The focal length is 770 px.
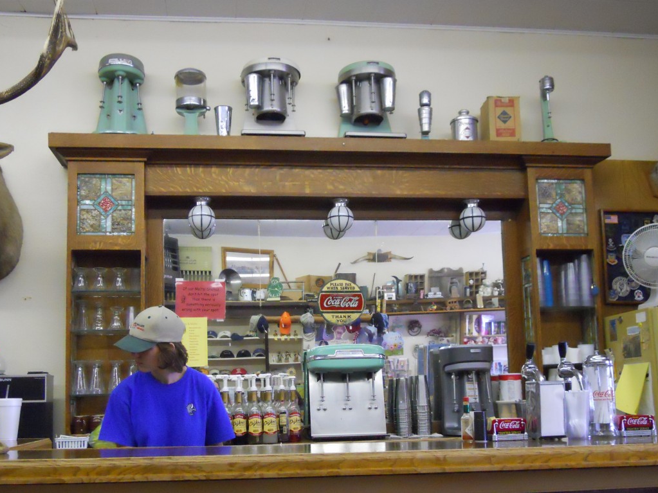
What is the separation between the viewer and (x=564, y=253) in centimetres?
466

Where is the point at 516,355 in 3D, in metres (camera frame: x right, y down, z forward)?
(1.12, 0.65, 4.61)

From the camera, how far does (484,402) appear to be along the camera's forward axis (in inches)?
162

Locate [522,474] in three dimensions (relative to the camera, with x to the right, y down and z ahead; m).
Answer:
(0.51, 0.60, 2.03)

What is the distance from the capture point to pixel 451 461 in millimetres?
1981

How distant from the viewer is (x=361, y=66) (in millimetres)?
4483

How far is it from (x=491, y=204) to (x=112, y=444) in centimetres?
273

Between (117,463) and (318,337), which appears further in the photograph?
(318,337)

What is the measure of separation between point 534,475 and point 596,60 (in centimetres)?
385

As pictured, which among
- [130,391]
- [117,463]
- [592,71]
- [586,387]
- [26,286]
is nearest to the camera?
[117,463]

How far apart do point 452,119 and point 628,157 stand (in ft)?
3.94

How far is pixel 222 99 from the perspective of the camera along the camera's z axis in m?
4.68

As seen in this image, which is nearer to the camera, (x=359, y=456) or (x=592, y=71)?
(x=359, y=456)

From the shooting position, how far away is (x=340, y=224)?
442cm

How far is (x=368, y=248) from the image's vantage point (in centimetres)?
461

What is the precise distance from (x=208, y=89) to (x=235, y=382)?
6.00 feet

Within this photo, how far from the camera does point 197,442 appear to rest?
2999 millimetres

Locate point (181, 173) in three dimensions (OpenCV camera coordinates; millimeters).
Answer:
(-830, -410, 4285)

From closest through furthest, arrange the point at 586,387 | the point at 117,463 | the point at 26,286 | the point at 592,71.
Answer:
the point at 117,463, the point at 586,387, the point at 26,286, the point at 592,71

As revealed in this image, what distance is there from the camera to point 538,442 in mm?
2264

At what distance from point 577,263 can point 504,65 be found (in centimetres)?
140

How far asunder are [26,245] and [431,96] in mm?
2625

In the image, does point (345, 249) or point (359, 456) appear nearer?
point (359, 456)
